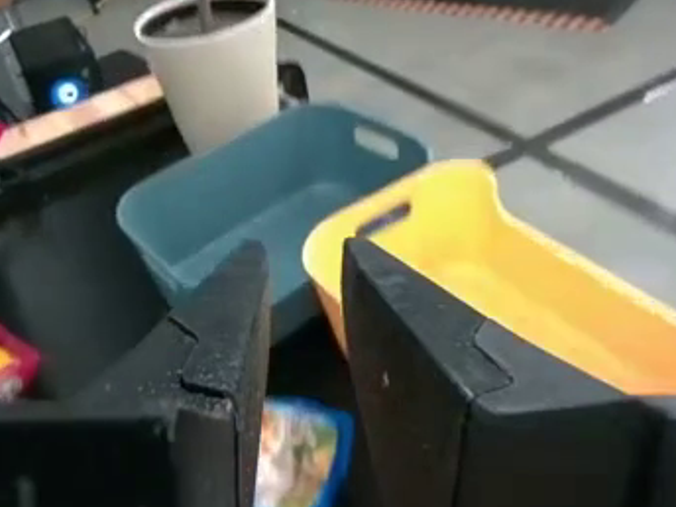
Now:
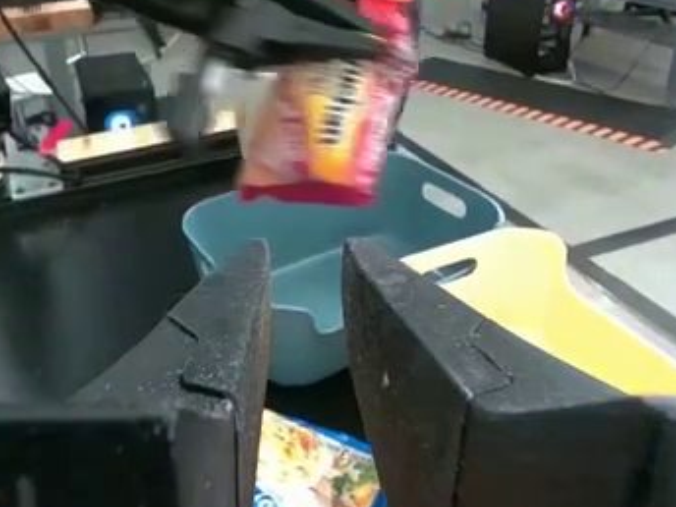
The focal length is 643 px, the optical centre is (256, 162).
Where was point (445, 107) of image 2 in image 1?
[390, 18]
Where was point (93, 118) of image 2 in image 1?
[37, 91]
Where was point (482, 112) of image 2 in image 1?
[427, 18]
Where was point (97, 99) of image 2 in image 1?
[38, 71]
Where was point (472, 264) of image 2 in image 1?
[409, 206]
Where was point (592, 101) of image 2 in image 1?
out of view
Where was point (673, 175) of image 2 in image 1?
[617, 52]
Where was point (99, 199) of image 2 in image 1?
[43, 191]
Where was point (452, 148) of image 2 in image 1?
[403, 59]
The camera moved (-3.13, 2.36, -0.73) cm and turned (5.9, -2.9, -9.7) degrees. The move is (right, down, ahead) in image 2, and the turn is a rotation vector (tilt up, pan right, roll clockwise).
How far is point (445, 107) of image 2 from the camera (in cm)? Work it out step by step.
Match in image 1: (390, 18)
Lens distortion: small
With the camera's turn undone = (390, 18) rotated by (-5.9, 2.9, 9.7) degrees = (439, 112)
Parallax in x = 439 - 445 = -6 px, too small to triangulate
Depth ~ 304.9 cm
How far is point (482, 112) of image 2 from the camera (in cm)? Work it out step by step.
Match in image 1: (427, 18)
Lens distortion: small
With the camera's turn undone = (427, 18) rotated by (-5.9, 2.9, 9.7) degrees = (476, 118)
Parallax in x = 476 - 482 = -6 px, too small to triangulate
Depth ~ 294.0 cm
